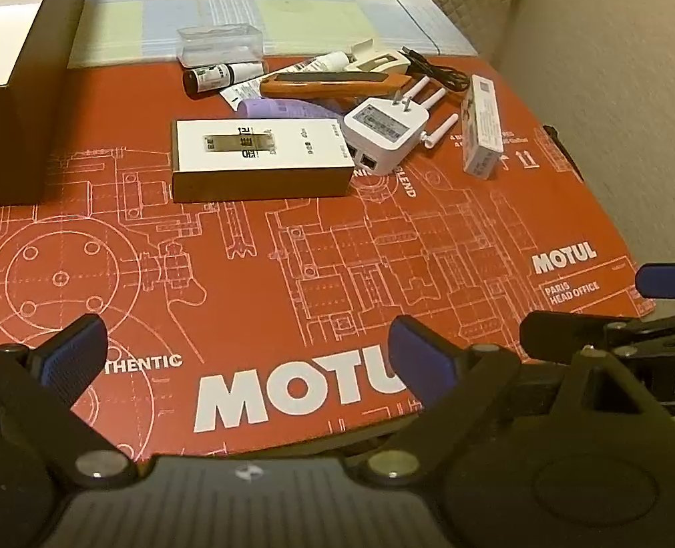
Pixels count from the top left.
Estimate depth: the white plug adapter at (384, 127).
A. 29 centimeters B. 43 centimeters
B.

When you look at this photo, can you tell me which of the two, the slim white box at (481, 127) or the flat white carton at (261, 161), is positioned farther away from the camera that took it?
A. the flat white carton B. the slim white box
B.

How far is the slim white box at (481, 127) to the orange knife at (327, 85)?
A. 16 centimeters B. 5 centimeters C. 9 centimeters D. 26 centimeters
A.

